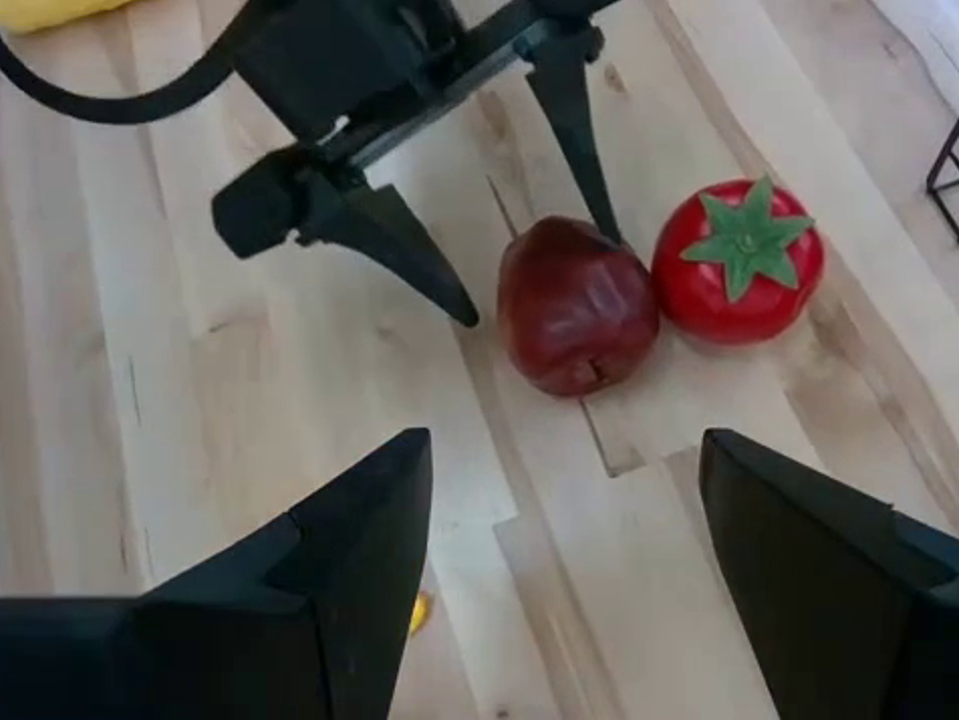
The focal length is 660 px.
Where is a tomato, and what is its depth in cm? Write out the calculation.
Pixel: (740, 245)
Edge pixels: (676, 323), (797, 202)
Size in pixels = √((797 − 676)² + (323 − 202)²) = 171 px
Physical size ≈ 6.7 cm
Distance from the camera = focal length × physical size / size in pixels = 660 × 6.7 / 171 = 25.9 cm
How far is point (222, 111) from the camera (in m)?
0.38
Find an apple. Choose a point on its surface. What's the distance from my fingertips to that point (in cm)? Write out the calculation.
Where the fingertips would meet: pixel (585, 463), depth ≈ 10.9 cm
Apple: pixel (575, 287), depth ≈ 25.7 cm
Forward = object depth − fingertip depth = 25.7 − 10.9 = 14.8 cm
Right of the fingertips ≈ 1.0 cm
Down from the fingertips ≈ -4.4 cm
Distance = √(forward² + right² + down²) = √(14.8² + 1.0² + (-4.4)²) = 15.5 cm
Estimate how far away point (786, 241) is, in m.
0.25
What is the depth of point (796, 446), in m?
0.29
